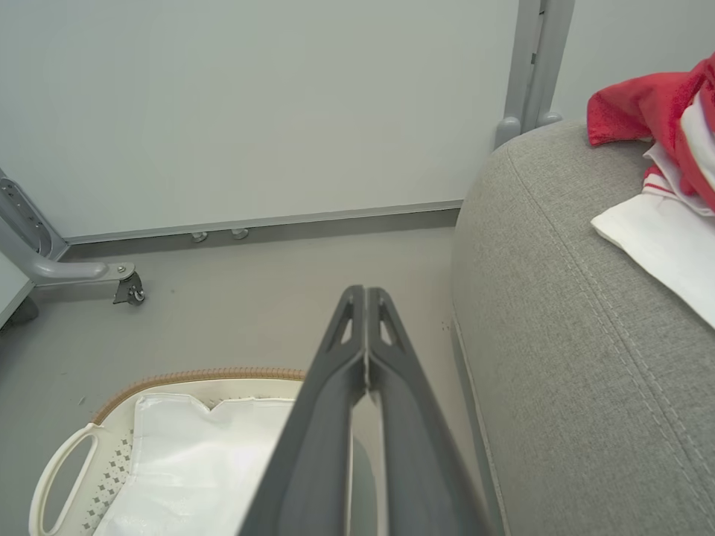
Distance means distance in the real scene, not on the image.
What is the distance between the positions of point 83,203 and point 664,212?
0.92m

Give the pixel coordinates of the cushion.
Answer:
(584, 371)

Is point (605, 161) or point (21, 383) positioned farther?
point (21, 383)

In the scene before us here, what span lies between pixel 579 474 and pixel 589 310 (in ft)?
0.31

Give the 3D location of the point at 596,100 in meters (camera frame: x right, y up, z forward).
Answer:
(0.197, 0.138, 0.298)

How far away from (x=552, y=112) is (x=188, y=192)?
67.9 centimetres

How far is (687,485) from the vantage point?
15.7 cm

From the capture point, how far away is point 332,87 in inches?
22.94

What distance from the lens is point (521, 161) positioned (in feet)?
1.12

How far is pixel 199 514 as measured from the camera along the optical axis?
1.323 feet

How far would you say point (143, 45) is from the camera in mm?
536

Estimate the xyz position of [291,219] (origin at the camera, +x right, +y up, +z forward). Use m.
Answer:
(-0.138, 0.100, 0.765)

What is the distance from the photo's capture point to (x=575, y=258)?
0.822 feet

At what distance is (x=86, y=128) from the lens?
624 millimetres

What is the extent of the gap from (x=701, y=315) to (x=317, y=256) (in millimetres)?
644

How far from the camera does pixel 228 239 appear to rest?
0.85 meters

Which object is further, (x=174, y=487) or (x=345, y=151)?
(x=345, y=151)

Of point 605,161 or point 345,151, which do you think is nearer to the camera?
point 605,161
